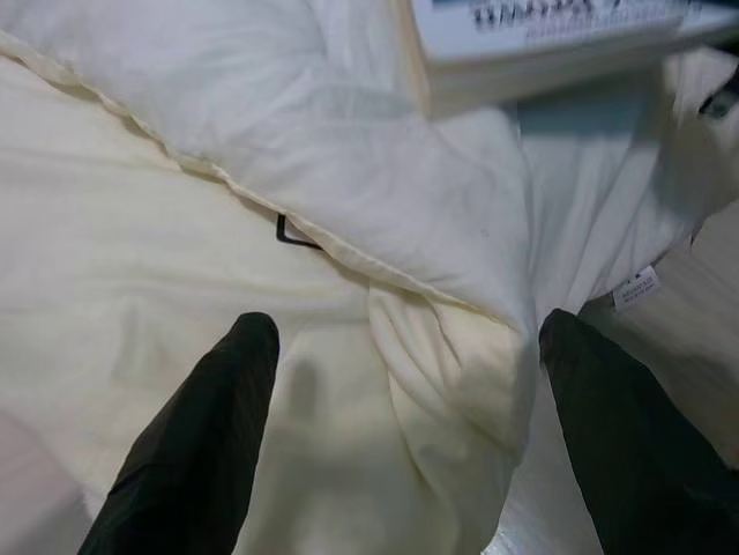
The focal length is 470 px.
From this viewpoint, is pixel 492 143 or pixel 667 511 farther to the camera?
pixel 492 143

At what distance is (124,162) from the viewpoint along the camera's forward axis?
0.18 metres

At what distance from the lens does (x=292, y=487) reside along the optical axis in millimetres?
138

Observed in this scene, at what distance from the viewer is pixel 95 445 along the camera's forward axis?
13.5cm

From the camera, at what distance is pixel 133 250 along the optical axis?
162 millimetres

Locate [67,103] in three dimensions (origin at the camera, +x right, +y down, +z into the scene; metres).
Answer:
(-0.127, -0.072, 0.194)

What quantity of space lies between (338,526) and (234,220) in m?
0.10

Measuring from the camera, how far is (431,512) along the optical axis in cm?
14.5

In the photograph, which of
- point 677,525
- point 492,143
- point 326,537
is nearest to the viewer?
point 677,525

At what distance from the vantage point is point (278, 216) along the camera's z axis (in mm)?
168

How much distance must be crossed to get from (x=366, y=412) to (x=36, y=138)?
16.8 cm

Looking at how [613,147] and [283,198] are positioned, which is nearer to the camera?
[283,198]

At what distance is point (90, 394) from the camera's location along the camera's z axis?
0.454ft

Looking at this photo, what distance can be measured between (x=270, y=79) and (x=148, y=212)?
0.06m

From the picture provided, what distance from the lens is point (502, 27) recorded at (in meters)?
0.18

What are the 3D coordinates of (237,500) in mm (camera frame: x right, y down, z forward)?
(-23, 37, 79)

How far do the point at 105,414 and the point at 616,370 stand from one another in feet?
0.44

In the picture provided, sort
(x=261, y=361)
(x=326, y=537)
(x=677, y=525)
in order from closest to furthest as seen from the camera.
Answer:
(x=677, y=525)
(x=261, y=361)
(x=326, y=537)

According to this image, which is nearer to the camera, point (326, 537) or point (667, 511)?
point (667, 511)

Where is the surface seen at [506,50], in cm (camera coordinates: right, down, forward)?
(4.7, -8.2, 16.9)

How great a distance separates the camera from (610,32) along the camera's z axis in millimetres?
170

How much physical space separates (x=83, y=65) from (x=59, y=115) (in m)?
0.02

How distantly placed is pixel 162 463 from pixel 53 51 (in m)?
0.20
